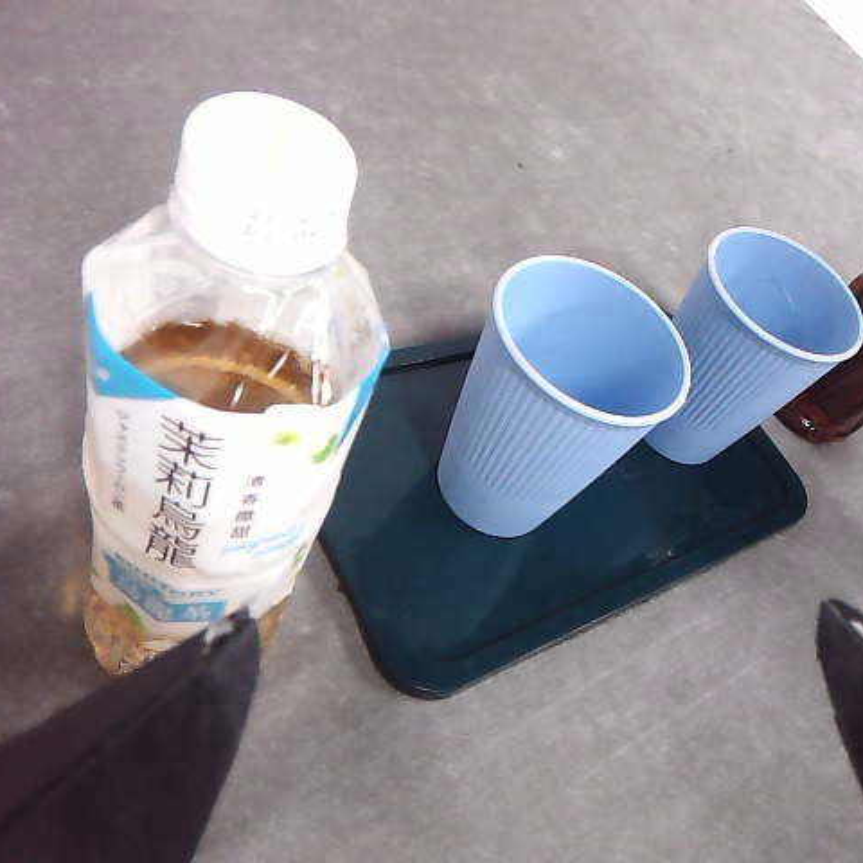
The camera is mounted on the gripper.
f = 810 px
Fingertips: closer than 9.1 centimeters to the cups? no
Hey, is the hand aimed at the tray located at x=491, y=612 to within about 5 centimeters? no
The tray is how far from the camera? about 34.6 centimeters
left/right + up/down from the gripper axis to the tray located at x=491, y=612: left: 2.2 centimeters and down: 12.2 centimeters
